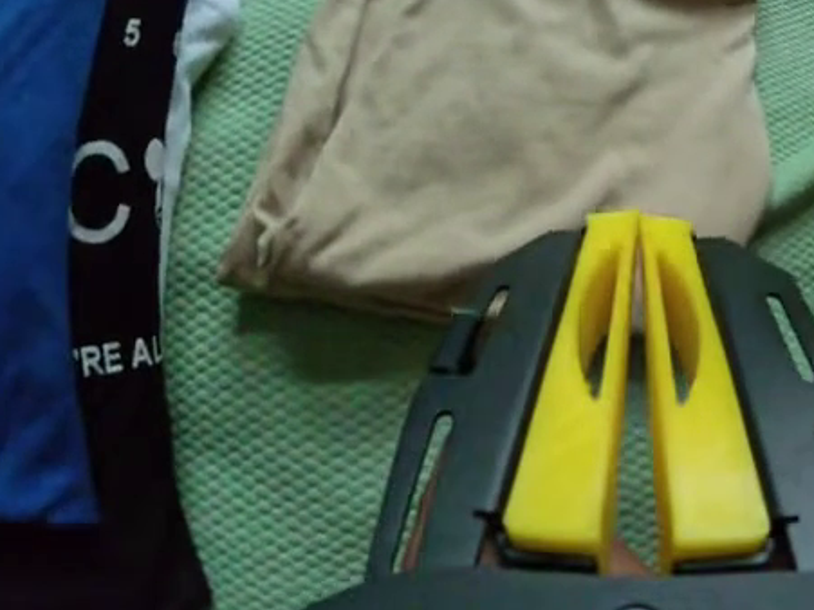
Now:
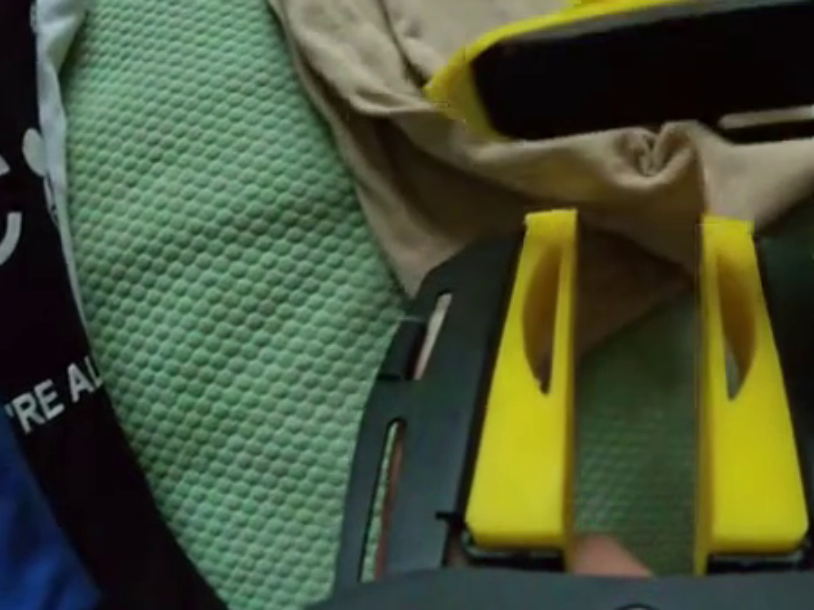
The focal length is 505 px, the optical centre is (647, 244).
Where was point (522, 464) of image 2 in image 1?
moved
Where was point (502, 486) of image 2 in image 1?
moved
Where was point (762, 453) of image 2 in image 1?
moved
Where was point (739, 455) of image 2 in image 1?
moved
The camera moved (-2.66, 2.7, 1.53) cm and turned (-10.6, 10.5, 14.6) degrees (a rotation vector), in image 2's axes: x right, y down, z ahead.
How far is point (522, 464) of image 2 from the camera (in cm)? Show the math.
In image 1: it moved, so can't triangulate
Depth ≈ 7.0 cm
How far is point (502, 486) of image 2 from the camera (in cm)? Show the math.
In image 1: it moved, so can't triangulate
Depth ≈ 6.7 cm
